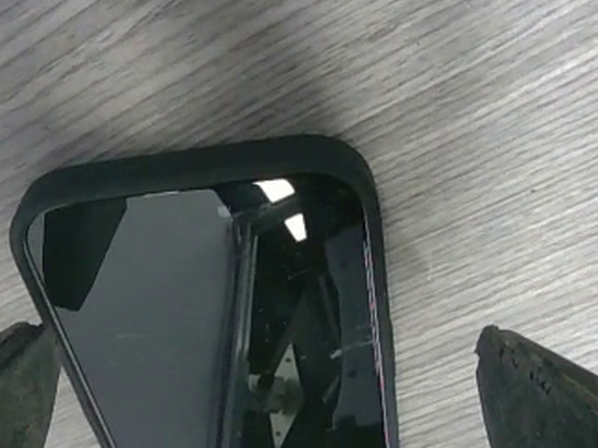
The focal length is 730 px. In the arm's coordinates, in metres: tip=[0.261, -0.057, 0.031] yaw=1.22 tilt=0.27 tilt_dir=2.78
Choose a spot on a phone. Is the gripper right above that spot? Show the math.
Phone: pixel (216, 373)
Where the gripper would land: (266, 302)
Error right in the picture: about -0.011 m
Error up in the picture: about -0.021 m
Picture right, in the arm's axes = (cos(yaw), sin(yaw)) = (cos(1.22), sin(1.22)) = (0.344, 0.939)
Picture up, in the arm's axes = (-sin(yaw), cos(yaw)) = (-0.939, 0.344)
Move = error right * picture right + error up * picture up = -0.011 * (0.344, 0.939) + (-0.021) * (-0.939, 0.344) = (0.016, -0.018) m
New position = tip + move = (0.261, -0.057) + (0.016, -0.018) = (0.277, -0.075) m
Length of the move = sqrt(0.016^2 + (-0.018)^2) = 0.024 m
Lined up (within 0.02 m)? 0.024 >= 0.02, so no
